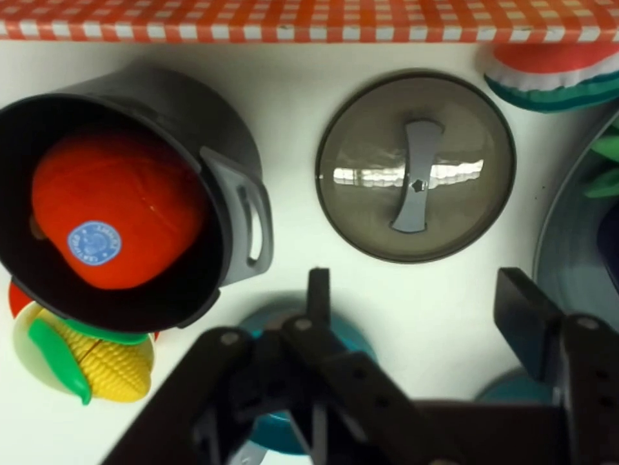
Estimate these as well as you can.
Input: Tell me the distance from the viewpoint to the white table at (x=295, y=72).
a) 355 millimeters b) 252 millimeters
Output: b
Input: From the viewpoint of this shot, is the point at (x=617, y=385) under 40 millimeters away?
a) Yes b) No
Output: b
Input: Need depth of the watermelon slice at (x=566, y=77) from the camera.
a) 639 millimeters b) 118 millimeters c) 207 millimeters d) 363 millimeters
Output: c
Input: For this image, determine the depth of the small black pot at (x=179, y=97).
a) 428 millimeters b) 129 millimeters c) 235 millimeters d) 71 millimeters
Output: c
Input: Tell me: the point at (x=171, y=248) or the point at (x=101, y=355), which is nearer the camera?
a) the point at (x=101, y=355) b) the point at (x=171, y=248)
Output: b
